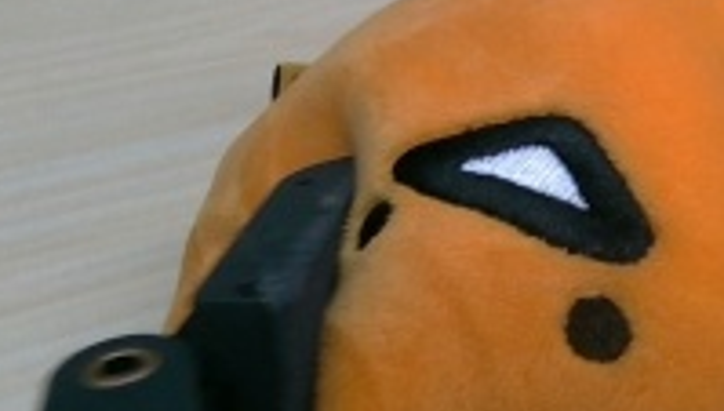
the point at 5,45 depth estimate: 280 mm.
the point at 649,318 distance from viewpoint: 73 mm.
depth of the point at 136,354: 69 mm.
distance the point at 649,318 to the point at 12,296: 172 mm.
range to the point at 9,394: 188 mm.
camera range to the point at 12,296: 207 mm.
